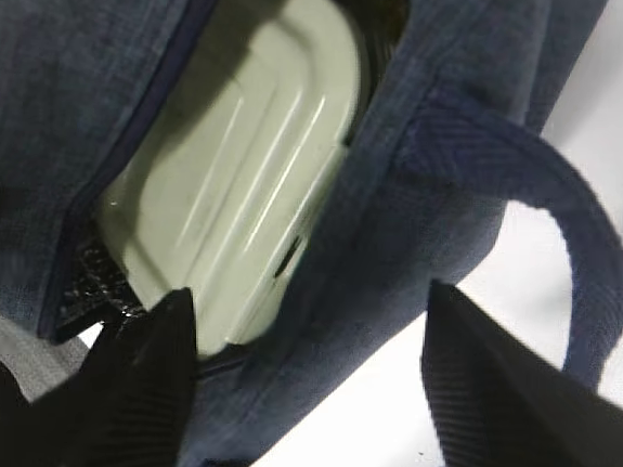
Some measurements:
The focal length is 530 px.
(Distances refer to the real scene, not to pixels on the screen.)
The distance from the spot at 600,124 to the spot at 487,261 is 0.08 m.
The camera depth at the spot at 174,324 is 0.10 m.
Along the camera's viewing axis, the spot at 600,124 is 0.24 m out.
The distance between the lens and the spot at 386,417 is 0.31 m.
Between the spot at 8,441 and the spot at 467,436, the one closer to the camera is the spot at 8,441.
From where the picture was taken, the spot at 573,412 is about 0.07 m away.
